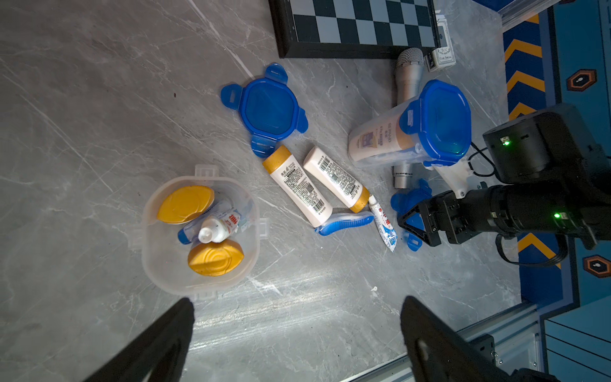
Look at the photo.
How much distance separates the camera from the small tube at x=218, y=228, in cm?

16.3 centimeters

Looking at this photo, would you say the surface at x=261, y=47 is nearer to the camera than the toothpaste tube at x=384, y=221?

Yes

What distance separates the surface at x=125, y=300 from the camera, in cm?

24.0 centimeters

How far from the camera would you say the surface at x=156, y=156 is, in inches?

10.1 inches

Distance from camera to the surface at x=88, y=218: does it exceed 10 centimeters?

Yes

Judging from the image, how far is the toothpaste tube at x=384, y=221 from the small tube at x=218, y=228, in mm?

291 millimeters

